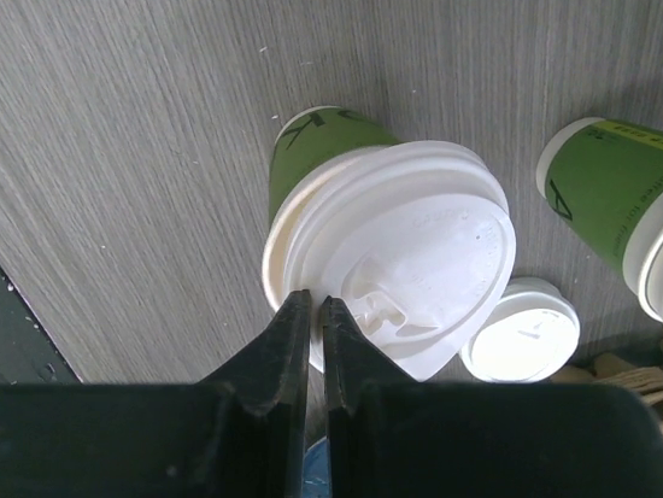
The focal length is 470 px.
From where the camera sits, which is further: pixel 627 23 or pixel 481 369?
pixel 481 369

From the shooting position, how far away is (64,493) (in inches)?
1.15

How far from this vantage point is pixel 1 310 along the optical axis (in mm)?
278

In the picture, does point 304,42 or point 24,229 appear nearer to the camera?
point 304,42

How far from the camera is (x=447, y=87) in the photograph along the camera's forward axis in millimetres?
264

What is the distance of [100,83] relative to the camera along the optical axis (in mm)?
226

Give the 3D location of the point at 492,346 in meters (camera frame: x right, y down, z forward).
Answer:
(0.118, 0.072, 0.348)

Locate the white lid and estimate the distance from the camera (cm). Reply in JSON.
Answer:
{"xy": [414, 253], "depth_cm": 14.9}

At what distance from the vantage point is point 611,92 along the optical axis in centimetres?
28.7

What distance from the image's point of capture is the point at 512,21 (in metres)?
0.252

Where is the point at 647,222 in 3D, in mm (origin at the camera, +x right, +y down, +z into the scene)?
(143, -12, 214)

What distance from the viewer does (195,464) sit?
0.100ft

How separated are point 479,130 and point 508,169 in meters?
0.037

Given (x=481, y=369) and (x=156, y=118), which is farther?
(x=481, y=369)

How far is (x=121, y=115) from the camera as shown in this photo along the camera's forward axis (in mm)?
235

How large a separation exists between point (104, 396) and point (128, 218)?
0.835 feet

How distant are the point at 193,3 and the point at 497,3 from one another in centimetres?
15.4

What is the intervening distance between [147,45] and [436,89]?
15.3 centimetres
